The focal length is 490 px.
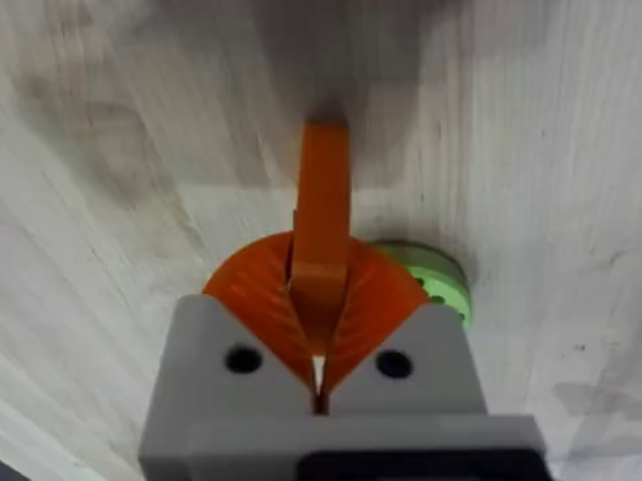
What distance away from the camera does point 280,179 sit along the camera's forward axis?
228 mm

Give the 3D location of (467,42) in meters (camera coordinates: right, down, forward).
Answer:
(0.054, -0.074, 0.183)

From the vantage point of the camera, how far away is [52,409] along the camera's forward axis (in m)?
0.40

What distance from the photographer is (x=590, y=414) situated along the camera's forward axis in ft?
1.25

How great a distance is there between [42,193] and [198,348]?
0.540ft

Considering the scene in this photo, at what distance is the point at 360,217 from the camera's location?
244 mm

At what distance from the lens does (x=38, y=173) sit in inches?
8.93

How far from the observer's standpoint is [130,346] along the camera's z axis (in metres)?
0.33

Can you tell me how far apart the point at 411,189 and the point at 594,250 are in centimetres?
10.6

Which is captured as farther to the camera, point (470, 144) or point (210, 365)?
point (470, 144)

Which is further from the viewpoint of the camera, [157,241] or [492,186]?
[157,241]

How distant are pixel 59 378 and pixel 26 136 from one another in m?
0.22

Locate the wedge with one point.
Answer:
(323, 213)

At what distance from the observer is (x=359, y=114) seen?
0.669 feet

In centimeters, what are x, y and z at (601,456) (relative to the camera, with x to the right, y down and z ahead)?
(24.0, 18.6, 43.1)

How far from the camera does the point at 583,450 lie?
1.389 feet

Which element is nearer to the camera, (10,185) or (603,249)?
(10,185)

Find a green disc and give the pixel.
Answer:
(435, 286)

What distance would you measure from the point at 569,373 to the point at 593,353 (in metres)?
0.03
